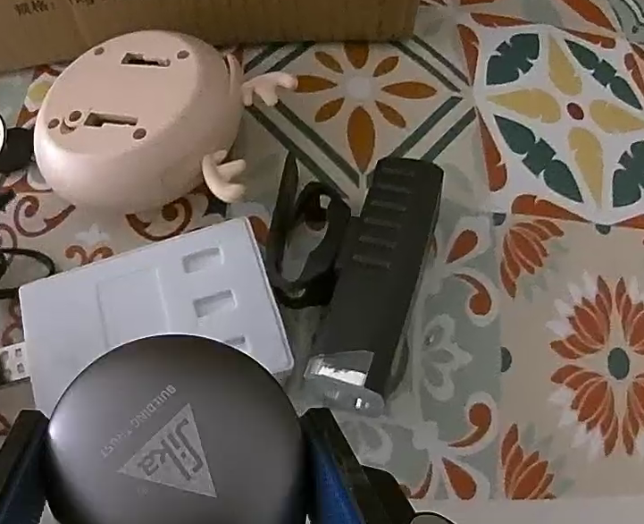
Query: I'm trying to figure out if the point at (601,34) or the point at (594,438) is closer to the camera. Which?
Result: the point at (594,438)
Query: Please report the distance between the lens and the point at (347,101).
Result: 201 mm
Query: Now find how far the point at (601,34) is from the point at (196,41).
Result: 191 mm
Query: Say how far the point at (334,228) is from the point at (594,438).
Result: 108 mm
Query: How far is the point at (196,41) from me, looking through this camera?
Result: 168 mm
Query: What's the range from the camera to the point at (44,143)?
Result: 155 mm
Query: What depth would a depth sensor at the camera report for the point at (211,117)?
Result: 157 mm
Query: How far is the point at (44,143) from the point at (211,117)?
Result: 54 mm
